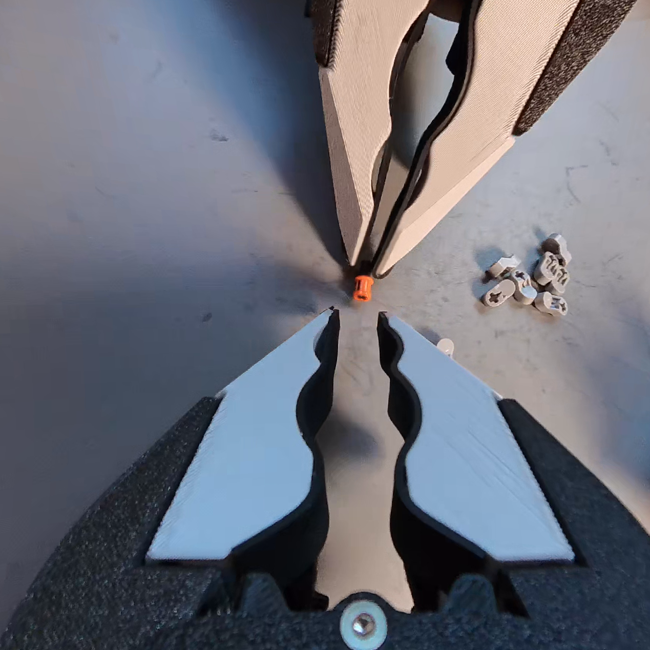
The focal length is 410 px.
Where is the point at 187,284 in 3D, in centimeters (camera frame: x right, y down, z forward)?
(-4.7, -1.3, 15.3)

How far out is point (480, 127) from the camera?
128mm

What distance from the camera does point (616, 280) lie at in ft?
0.647

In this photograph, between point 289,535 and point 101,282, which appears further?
point 101,282

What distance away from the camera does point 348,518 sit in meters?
0.140

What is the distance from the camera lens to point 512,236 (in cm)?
19.1

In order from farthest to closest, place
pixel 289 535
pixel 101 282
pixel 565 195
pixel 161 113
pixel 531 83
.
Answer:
pixel 565 195 > pixel 161 113 > pixel 101 282 > pixel 531 83 > pixel 289 535

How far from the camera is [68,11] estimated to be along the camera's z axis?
0.173 m

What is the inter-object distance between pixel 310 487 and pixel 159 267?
10.8 centimetres

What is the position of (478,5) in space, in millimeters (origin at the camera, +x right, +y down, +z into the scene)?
(42, -84, 115)

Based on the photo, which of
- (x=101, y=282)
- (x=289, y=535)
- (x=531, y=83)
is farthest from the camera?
(x=101, y=282)

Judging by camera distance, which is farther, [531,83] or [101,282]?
[101,282]

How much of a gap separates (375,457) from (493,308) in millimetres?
85

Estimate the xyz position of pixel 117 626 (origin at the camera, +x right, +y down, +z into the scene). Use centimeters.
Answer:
(-2.8, 4.1, 5.4)

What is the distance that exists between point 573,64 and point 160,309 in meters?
0.147

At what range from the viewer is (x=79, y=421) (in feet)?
0.438

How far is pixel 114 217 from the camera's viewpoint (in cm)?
15.4

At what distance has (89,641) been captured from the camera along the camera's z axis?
0.053 m

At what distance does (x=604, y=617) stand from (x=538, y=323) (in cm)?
14.9

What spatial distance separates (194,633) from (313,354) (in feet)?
0.234

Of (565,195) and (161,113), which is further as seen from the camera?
(565,195)

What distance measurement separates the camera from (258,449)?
8.2 centimetres

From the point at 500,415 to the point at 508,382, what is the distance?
9.2 centimetres
